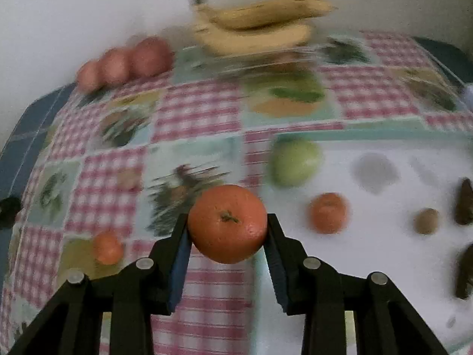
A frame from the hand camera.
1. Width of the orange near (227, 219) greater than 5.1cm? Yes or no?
No
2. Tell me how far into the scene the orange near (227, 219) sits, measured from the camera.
Its depth is about 100mm.
